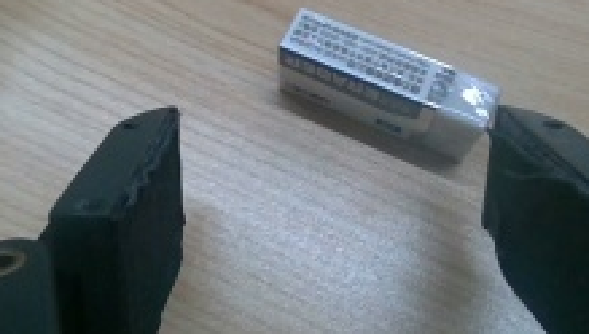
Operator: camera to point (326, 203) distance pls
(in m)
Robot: 0.121 m
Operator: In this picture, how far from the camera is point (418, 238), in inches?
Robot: 4.7 in
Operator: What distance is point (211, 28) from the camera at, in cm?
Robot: 13.5 cm
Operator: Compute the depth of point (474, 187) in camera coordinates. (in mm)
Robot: 123 mm
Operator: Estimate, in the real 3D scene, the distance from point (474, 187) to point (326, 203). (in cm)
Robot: 3.1 cm
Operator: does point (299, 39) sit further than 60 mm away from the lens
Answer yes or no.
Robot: yes
